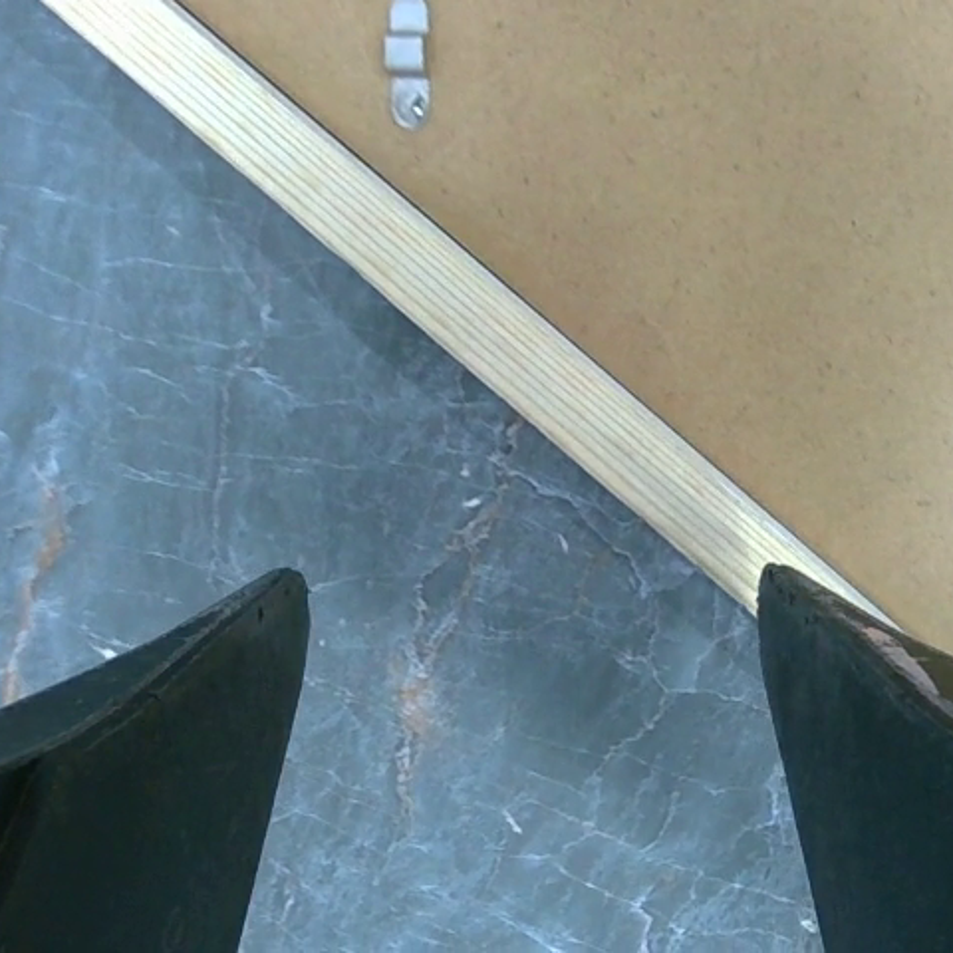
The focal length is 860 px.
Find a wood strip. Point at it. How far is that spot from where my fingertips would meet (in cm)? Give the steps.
Where the fingertips would meet: pixel (528, 586), depth ≈ 14.9 cm
Wood strip: pixel (149, 38), depth ≈ 16.2 cm
Ahead = object depth - fingertip depth = 16.2 - 14.9 = 1.3 cm
Right of the fingertips ≈ -7.2 cm
Down from the fingertips ≈ -10.3 cm
Straight-line distance = √(ahead² + right² + down²) = √(1.3² + (-7.2)² + (-10.3)²) = 12.6 cm
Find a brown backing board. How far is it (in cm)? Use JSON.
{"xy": [944, 243], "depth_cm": 15.2}
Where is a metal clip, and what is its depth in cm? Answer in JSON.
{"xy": [411, 90], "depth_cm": 15.8}
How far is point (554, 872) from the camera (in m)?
0.206
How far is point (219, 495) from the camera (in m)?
0.199
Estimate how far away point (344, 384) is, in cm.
18.7
